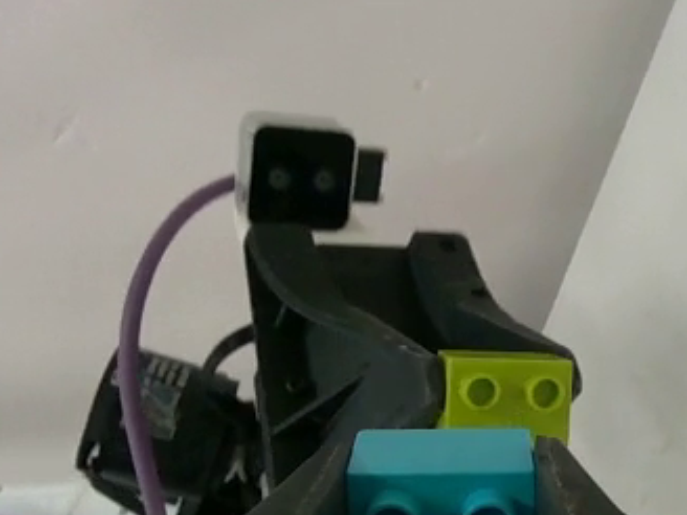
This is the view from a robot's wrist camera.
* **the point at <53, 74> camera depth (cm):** 72.8
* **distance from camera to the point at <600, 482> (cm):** 50.9
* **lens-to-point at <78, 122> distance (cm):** 73.9
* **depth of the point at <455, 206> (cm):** 76.4
